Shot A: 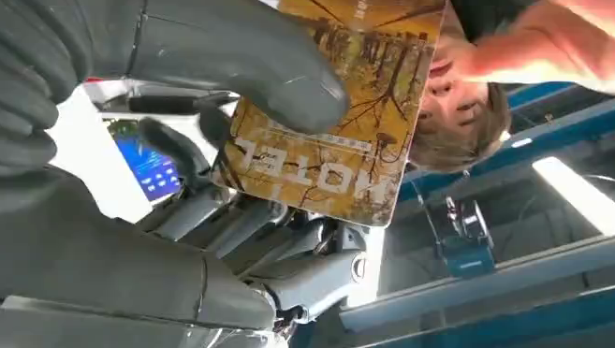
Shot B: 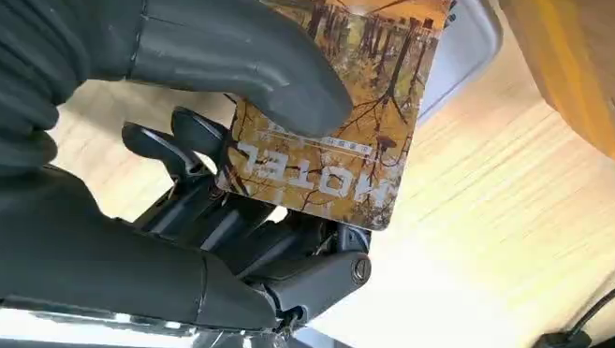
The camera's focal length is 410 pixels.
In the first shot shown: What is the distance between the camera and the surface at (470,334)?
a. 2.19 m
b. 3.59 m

a

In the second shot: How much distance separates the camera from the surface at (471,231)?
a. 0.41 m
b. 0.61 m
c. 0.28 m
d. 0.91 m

c

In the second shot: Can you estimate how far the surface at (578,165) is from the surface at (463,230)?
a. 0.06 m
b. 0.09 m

b

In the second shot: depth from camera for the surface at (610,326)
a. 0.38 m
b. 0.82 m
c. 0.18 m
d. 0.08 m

a

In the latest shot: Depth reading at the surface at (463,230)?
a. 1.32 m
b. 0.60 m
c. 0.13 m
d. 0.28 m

d

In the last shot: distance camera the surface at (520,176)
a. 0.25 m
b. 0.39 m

a

